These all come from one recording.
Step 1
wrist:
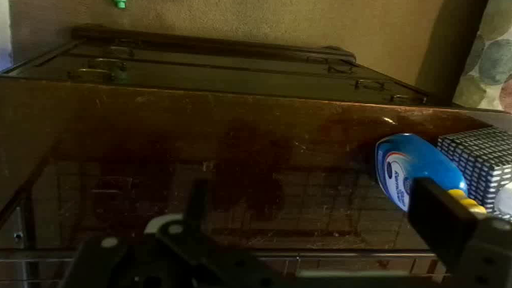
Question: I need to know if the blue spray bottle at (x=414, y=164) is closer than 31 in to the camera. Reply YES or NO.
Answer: YES.

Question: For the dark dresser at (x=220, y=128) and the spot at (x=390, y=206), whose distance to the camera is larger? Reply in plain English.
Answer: Comparing the dark dresser at (x=220, y=128) with the spot at (x=390, y=206), the object at greater depth is the spot at (x=390, y=206).

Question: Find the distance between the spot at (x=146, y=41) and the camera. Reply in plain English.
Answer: Measured from the camera, the spot at (x=146, y=41) is 44.2 in away.

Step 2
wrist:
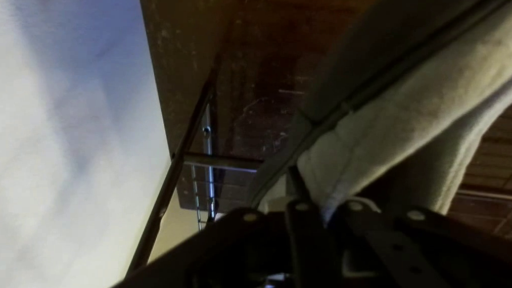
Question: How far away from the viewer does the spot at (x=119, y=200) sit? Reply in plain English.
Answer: The distance between the camera and the spot at (x=119, y=200) comes out to 42.5 in.

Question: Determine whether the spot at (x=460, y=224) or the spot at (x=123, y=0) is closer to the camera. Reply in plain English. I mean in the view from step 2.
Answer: Between the spot at (x=460, y=224) and the spot at (x=123, y=0), the one closer to the camera is the spot at (x=460, y=224).

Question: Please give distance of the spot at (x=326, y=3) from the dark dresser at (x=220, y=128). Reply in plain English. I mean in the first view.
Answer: Between the spot at (x=326, y=3) and the dark dresser at (x=220, y=128), the distance is 32.5 in.

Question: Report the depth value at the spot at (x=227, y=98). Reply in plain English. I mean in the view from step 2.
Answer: The distance between the lens and the spot at (x=227, y=98) is 21.8 in.

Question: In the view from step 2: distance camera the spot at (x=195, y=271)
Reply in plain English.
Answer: The camera is separated from the spot at (x=195, y=271) by 3.7 in.

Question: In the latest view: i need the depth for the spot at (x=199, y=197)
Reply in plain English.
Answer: The distance from the camera to the spot at (x=199, y=197) is 28.1 in.

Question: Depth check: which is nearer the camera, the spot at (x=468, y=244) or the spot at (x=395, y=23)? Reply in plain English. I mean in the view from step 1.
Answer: Of the two, the spot at (x=468, y=244) and the spot at (x=395, y=23), the one nearest the camera is the spot at (x=468, y=244).

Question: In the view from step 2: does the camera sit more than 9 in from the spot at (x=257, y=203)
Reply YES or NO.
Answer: NO.

